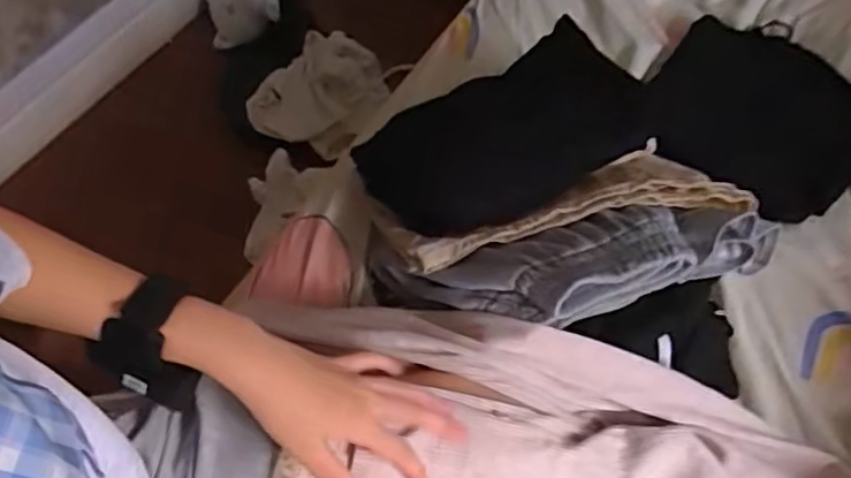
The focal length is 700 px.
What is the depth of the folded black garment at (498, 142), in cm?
63.6
